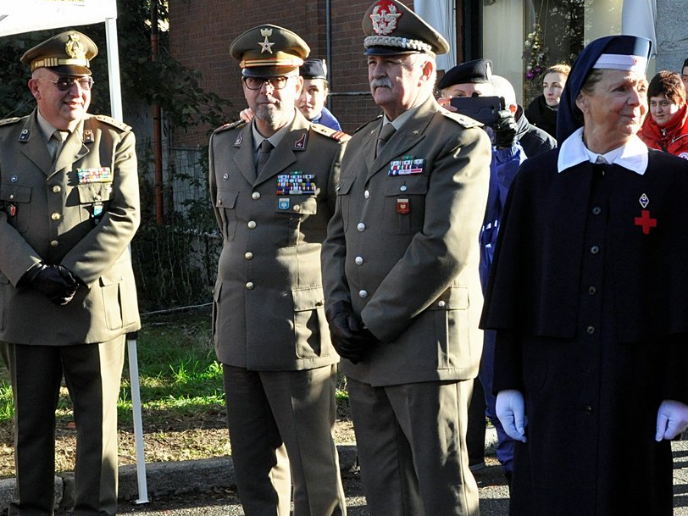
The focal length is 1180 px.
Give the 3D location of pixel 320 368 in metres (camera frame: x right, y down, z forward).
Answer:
(-0.09, 0.45, 4.78)

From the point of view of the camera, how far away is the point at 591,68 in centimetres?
355

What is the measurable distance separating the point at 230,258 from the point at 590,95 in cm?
188

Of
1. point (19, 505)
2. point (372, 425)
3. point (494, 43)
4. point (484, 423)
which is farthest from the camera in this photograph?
point (494, 43)

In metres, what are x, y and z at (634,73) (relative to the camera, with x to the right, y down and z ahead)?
(0.87, -0.56, 3.51)

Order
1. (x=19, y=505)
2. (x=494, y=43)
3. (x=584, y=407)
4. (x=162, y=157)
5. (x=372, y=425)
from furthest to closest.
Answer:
1. (x=162, y=157)
2. (x=494, y=43)
3. (x=19, y=505)
4. (x=372, y=425)
5. (x=584, y=407)

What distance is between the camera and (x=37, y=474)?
5561 millimetres

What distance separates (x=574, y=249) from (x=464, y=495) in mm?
1022

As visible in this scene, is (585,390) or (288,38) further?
(288,38)

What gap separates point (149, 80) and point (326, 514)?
8588 millimetres

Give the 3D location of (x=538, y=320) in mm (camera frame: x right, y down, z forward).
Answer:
(610, 196, 3655)

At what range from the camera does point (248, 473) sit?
487cm

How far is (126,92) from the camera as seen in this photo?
1269 centimetres

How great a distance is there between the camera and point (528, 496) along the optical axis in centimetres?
370

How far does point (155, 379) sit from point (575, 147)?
5544 millimetres

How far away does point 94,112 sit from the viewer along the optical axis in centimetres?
1222

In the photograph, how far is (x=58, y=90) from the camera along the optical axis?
5.62 meters

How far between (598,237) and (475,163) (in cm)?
72

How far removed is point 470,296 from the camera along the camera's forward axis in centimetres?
426

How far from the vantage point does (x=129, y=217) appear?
18.8ft

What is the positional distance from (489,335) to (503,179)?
2.66ft

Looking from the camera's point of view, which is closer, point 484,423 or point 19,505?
point 19,505

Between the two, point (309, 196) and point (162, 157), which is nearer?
point (309, 196)
